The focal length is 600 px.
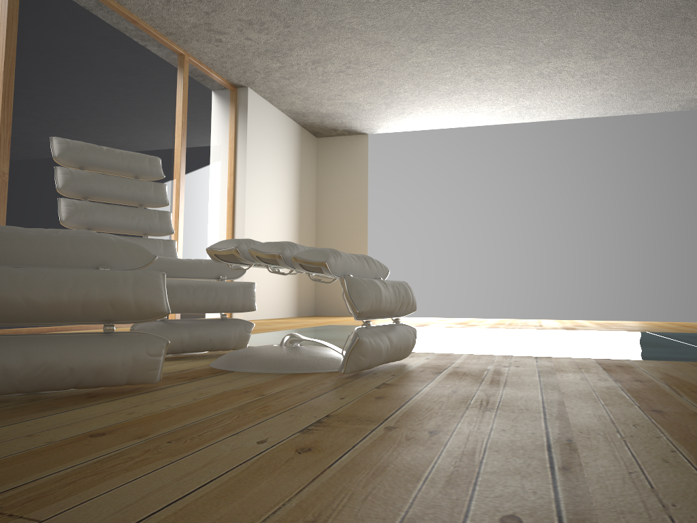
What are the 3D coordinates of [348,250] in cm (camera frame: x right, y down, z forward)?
(0, 10, 809)

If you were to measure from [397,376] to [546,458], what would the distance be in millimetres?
956

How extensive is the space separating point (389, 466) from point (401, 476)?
0.16 ft

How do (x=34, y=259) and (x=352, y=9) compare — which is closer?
(x=34, y=259)

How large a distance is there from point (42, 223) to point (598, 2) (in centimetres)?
422

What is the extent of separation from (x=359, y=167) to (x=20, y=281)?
6967 millimetres

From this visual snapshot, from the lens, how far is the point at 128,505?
0.68m

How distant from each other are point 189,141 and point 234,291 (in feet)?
11.3

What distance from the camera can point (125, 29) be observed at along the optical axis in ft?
15.4

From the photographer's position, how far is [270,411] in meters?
1.25

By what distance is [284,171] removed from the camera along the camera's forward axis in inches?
286

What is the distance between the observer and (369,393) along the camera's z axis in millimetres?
1490

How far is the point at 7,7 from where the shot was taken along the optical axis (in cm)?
361

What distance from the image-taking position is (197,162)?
18.6 feet

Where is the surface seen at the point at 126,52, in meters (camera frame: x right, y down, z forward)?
(-1.73, -1.48, 4.70)

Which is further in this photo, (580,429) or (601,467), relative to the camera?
(580,429)

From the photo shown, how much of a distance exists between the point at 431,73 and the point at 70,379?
205 inches

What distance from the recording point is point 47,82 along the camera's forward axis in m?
3.92

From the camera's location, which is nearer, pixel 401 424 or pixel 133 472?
pixel 133 472

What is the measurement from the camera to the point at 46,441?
3.20 feet

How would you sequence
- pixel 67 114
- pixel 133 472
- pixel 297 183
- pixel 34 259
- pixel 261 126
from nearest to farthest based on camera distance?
pixel 133 472, pixel 34 259, pixel 67 114, pixel 261 126, pixel 297 183

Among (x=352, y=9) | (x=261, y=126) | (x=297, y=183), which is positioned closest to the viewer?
(x=352, y=9)

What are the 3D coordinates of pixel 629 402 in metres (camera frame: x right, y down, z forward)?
(0.65, 0.37, 1.39)
